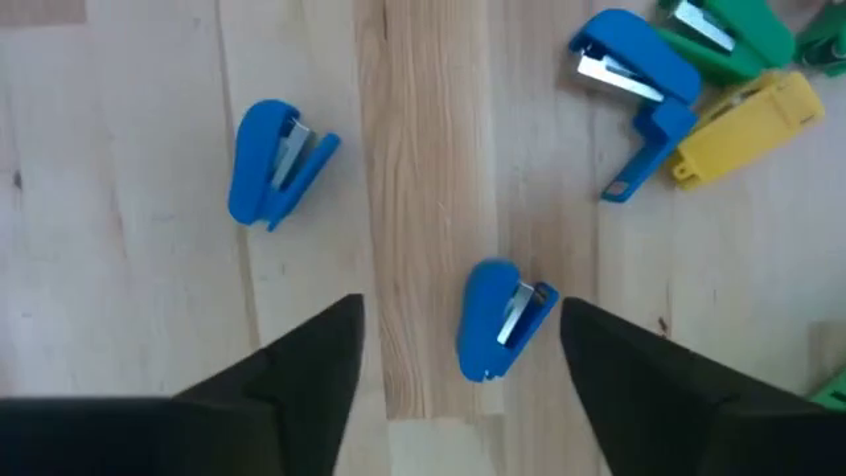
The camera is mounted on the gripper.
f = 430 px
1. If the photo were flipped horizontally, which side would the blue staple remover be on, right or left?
left
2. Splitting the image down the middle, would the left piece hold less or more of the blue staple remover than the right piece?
less
